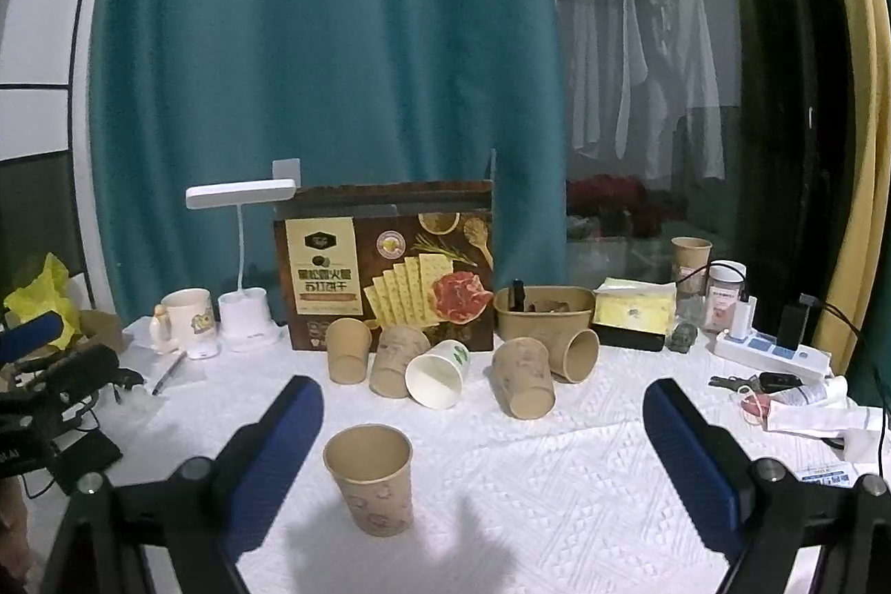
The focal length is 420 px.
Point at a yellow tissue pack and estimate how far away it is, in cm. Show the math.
Pixel: (625, 304)
Opposite edges: (631, 329), (637, 281)
Size in the image = √((637 − 631)² + (329 − 281)²) = 48 px
Physical size ≈ 7.2 cm
Distance = focal length × physical size ÷ size in the image = 420 × 7.2 ÷ 48 = 63.0 cm
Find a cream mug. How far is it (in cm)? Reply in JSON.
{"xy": [181, 323], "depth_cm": 58.0}
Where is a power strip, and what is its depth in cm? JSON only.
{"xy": [758, 351], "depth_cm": 51.3}
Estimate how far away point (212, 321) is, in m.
0.637
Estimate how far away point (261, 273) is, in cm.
72.6
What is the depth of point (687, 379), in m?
0.518
